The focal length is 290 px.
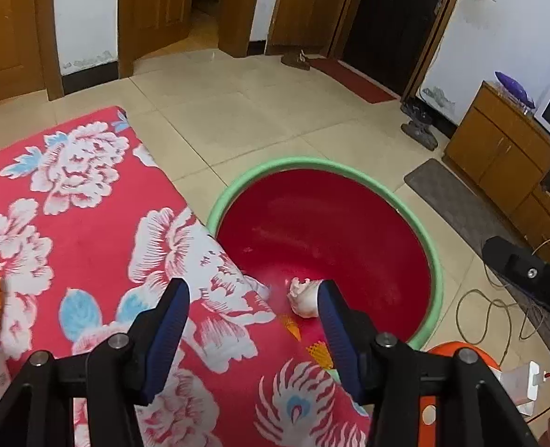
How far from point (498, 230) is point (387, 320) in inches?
58.15

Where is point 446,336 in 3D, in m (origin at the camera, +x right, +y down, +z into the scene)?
(0.595, 0.394, 0.813)

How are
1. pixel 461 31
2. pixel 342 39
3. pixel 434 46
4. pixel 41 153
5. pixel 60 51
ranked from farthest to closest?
pixel 342 39 → pixel 434 46 → pixel 461 31 → pixel 60 51 → pixel 41 153

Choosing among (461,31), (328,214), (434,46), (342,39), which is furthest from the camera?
(342,39)

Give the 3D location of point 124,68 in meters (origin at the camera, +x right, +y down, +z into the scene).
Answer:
(-0.883, -0.913, 1.360)

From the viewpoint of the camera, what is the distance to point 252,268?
460 mm

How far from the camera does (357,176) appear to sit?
331 millimetres

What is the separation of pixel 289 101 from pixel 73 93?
1.261 metres

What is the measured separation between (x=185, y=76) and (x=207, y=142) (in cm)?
71.2

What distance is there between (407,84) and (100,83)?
227.8 centimetres

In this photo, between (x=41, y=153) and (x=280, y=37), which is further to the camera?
(x=280, y=37)

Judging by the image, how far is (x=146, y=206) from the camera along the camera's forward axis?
222mm

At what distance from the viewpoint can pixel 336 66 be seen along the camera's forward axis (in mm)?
2233

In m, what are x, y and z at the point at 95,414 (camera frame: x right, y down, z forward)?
(-0.040, 0.045, 0.046)

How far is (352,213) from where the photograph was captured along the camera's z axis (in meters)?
0.367

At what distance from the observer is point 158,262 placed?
0.640 ft

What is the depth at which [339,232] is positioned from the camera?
40.2 centimetres

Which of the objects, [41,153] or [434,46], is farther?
[434,46]

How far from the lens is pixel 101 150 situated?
0.251 meters

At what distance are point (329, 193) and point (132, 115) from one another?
1.202m

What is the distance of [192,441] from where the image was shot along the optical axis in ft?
0.414

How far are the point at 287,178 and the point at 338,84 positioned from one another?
1.931 meters
